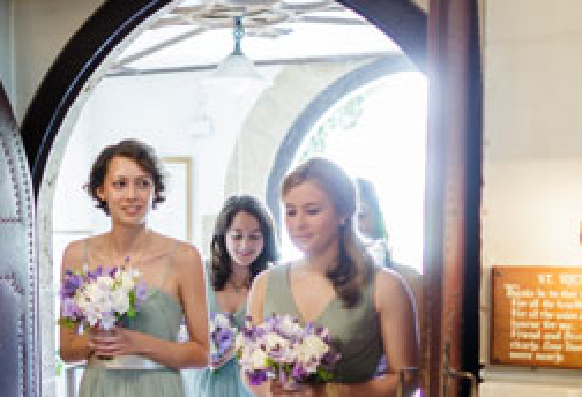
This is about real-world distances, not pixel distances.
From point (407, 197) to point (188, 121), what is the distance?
1.93m

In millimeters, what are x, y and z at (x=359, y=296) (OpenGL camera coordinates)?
(196, -289, -2939)

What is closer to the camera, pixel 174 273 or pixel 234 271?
pixel 174 273

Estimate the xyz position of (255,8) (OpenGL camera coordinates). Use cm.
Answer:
(-22, 110, -592)

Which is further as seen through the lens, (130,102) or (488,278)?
(130,102)

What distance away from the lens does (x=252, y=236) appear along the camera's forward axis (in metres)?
4.13

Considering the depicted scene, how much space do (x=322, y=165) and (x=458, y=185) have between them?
828 mm

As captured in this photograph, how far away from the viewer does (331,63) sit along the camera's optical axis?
8167 millimetres

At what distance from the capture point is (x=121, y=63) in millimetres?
8001

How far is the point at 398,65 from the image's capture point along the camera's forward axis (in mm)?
8041

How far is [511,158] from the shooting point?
2.63 meters

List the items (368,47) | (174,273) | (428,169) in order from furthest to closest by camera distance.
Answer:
(368,47) > (174,273) > (428,169)

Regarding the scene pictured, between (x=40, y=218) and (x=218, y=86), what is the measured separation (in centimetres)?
468

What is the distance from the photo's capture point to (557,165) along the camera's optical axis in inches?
102

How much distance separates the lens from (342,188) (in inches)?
117

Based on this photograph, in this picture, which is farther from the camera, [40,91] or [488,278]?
[40,91]

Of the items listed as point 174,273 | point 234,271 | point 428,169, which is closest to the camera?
point 428,169

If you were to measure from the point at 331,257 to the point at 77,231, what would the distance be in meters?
5.07

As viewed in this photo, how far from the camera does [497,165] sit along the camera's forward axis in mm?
2635

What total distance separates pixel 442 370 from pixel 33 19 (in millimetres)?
2229

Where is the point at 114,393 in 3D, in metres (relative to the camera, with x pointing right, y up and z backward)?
(-0.55, -0.61, -3.01)

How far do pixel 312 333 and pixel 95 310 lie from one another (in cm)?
67

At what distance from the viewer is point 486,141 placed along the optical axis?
104 inches
